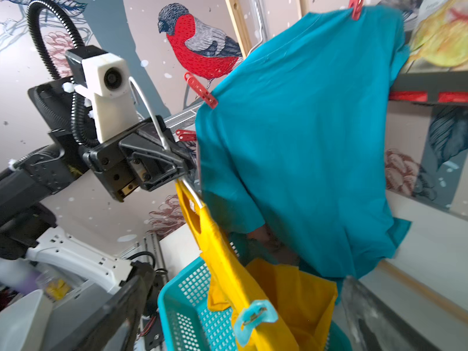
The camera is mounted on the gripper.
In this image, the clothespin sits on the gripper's left.
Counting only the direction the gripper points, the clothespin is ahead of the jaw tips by twenty-two centimetres.
